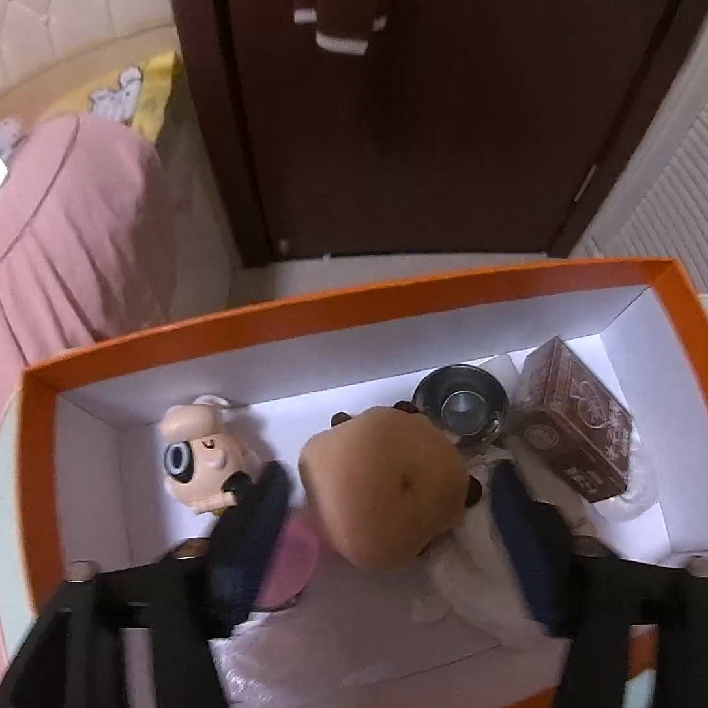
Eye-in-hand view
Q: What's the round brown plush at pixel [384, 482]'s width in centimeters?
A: ~5.0 centimeters
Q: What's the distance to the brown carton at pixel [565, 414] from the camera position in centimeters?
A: ~12.9 centimeters
